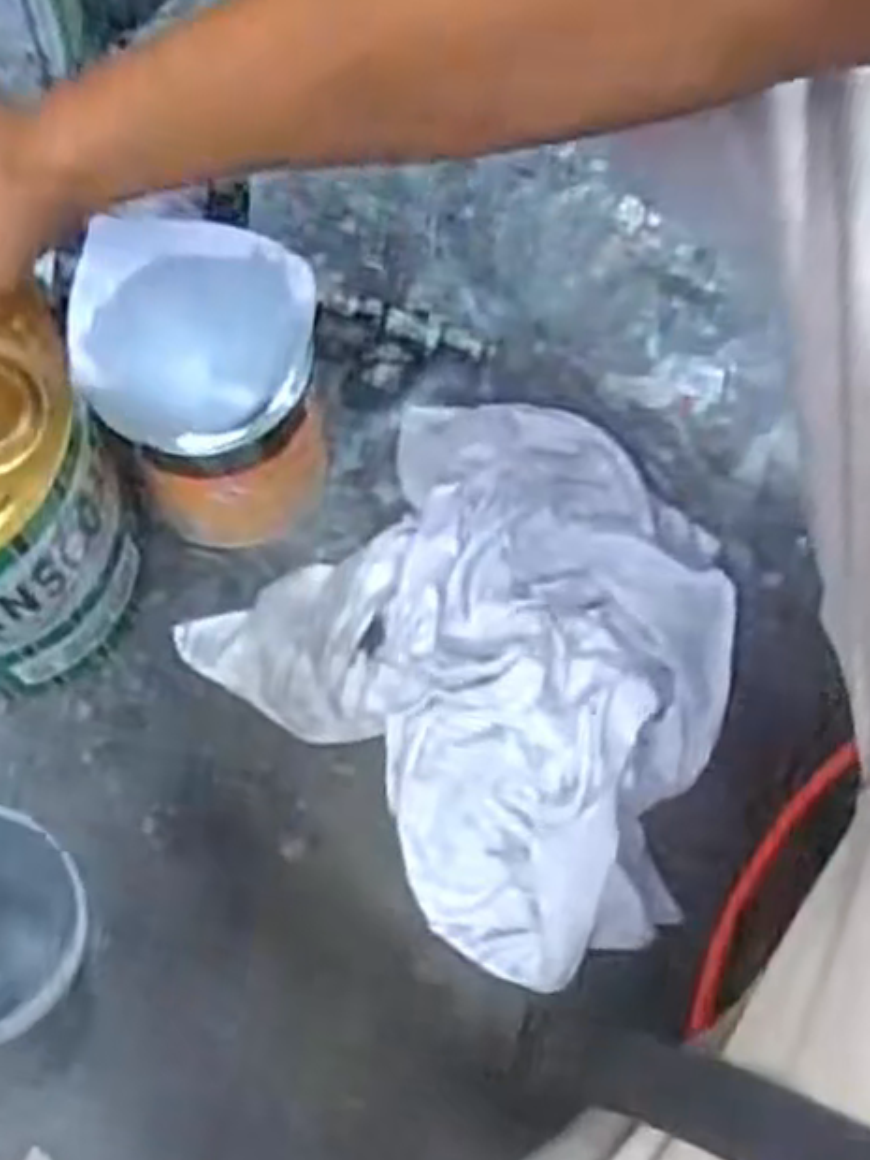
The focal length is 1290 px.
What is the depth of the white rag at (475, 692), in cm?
69.1
